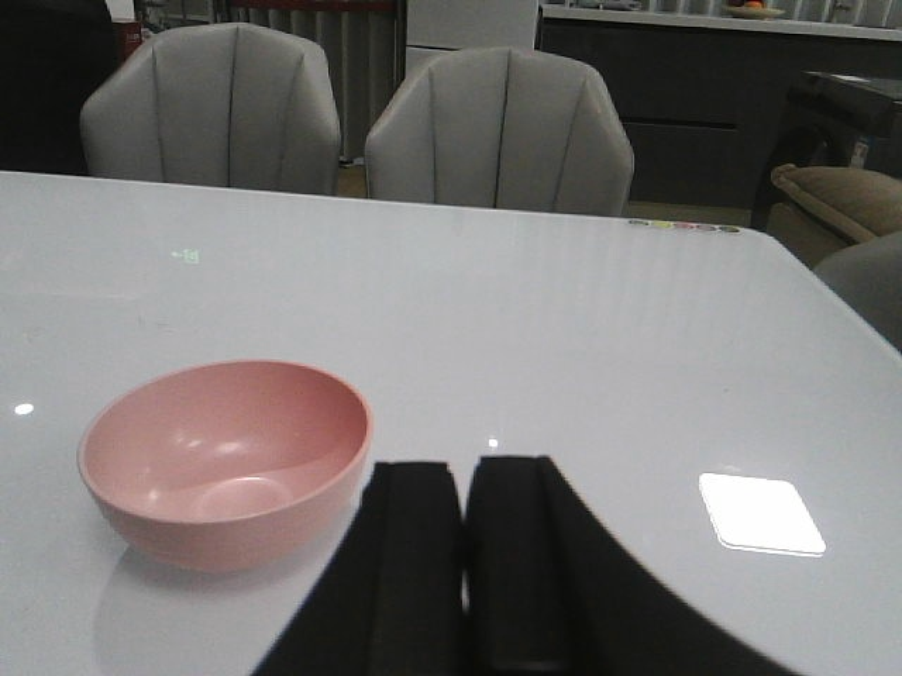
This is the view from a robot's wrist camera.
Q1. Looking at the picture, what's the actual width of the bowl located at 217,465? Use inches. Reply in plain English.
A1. The physical width of the bowl located at 217,465 comes out to 4.8 in.

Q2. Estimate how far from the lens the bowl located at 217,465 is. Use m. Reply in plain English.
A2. The distance from the camera to the bowl located at 217,465 is 0.371 m.

